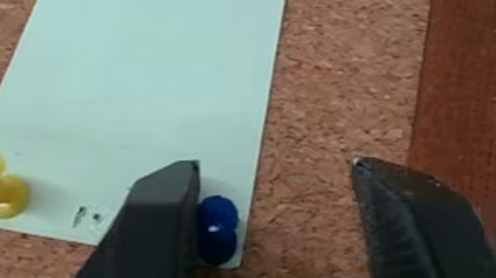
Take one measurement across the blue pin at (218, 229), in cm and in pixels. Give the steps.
Physical size ≈ 1.1 cm
Opposite edges: (218, 196), (218, 265)
Apparent size = 265 - 196 = 69 px
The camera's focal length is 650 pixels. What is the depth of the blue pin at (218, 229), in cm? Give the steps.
Distance from the camera = focal length · physical size / apparent size = 650 · 1.1 / 69 = 10.4 cm
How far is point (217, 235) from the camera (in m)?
0.10
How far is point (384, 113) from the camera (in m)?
0.12
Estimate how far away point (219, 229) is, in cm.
10.2
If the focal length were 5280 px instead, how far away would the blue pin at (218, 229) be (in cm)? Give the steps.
Distance from the camera = focal length · physical size / apparent size = 5280 · 1.1 / 69 = 84.2 cm
